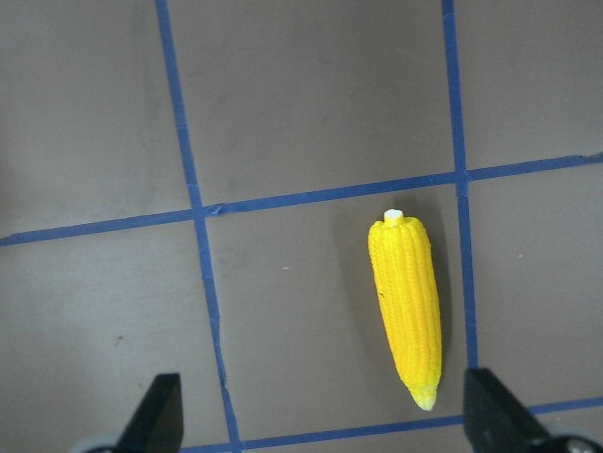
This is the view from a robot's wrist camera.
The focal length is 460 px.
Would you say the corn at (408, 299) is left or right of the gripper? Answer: right
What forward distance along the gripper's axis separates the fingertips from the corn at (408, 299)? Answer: 21.8 centimeters
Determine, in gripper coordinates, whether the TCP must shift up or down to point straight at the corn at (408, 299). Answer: down
